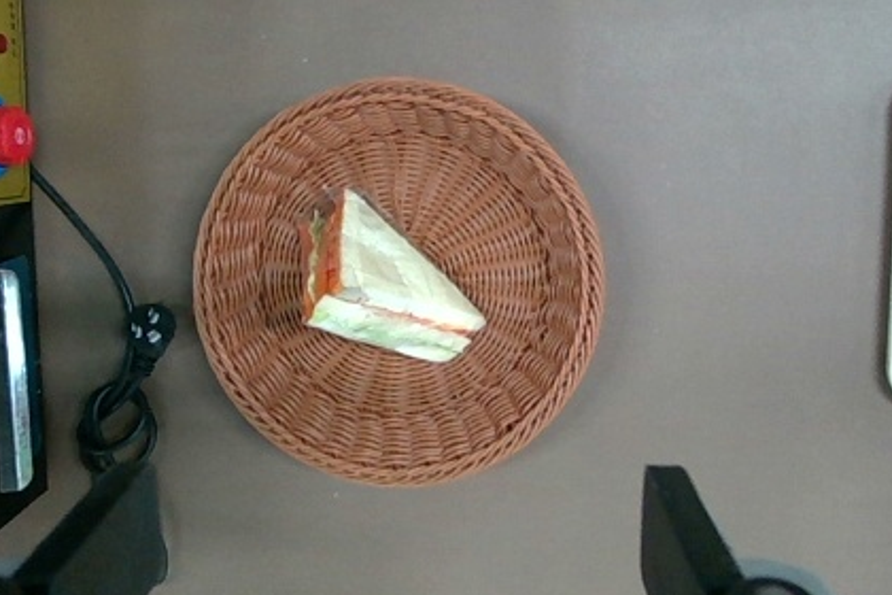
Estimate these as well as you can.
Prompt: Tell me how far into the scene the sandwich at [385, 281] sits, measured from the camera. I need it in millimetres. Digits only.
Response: 533

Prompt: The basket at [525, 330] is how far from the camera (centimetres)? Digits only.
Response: 62.6

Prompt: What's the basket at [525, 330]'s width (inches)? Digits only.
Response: 11.4

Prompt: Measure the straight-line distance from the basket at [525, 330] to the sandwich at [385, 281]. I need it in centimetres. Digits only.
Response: 14.1

